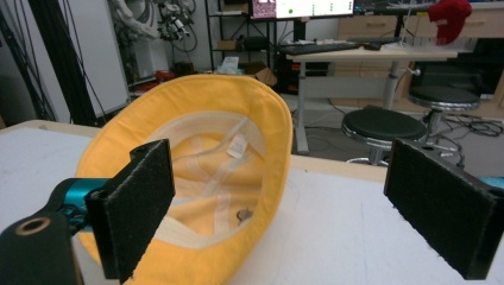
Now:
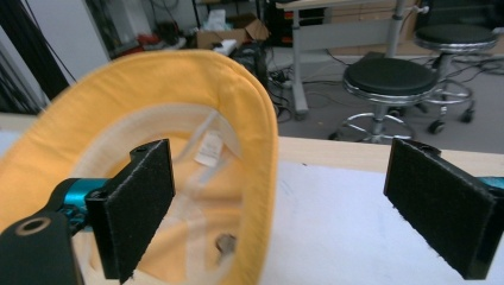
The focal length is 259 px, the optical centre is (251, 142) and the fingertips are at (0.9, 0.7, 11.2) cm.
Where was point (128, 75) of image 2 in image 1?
[186, 88]
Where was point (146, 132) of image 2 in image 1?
[190, 131]
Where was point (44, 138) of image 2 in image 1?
[126, 123]
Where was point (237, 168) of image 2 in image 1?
[257, 161]
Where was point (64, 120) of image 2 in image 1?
[141, 113]
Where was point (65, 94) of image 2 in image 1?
[142, 96]
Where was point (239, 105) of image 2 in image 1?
[266, 111]
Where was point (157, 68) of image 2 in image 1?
[207, 85]
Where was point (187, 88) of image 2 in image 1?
[227, 100]
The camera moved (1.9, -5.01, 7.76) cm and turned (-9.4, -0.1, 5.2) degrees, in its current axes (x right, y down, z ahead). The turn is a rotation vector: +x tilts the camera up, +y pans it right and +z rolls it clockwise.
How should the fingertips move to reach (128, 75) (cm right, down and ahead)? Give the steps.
Match in image 1: (186, 88)
Lens distortion: small
With the camera's turn undone = (186, 88) rotated by (9.4, 0.1, -5.2) degrees = (177, 48)
Parallax in x = 177 − 128 = 49 px
Pixels from centre = 177 − 251 = -74 px
Depth = (focal length × move right − pixels from centre × move ahead) ÷ parallax = (259 × 1.9 − (-74) × 7.76) ÷ 49 = (492.1 − (-574.24)) ÷ 49 = 1066.34 ÷ 49 = 21.8 cm
Right of the camera = (x − centre x) × depth ÷ focal length = (128 − 251) × 21.8 ÷ 259 = -10.4 cm
Down from the camera = (y − centre y) × depth ÷ focal length = (75 − 142) × 21.8 ÷ 259 = -5.6 cm
From the fingertips = (right, down, depth) − fingertips = (-10.4, -5.6, 21.8) − (0.9, 0.7, 11.2) = (-11.3, -6.3, 10.6) cm
Would closing now pinch that exact spot? no
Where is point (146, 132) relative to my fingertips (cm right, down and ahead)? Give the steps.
Match in image 1: (190, 131)
Lens distortion: small
With the camera's turn undone = (190, 131) rotated by (9.4, 0.1, -5.2) degrees = (187, 94)
Parallax in x = 187 − 146 = 41 px
Pixels from centre = 187 − 251 = -64 px
Depth = (focal length × move right − pixels from centre × move ahead) ÷ parallax = (259 × 1.9 − (-64) × 7.76) ÷ 41 = (492.1 − (-496.64)) ÷ 41 = 988.74 ÷ 41 = 24.1 cm
Right of the camera = (x − centre x) × depth ÷ focal length = (146 − 251) × 24.1 ÷ 259 = -9.8 cm
Down from the camera = (y − centre y) × depth ÷ focal length = (132 − 142) × 24.1 ÷ 259 = -0.9 cm
From the fingertips = (right, down, depth) − fingertips = (-9.8, -0.9, 24.1) − (0.9, 0.7, 11.2) = (-10.7, -1.6, 12.9) cm
Would closing now pinch that exact spot? no
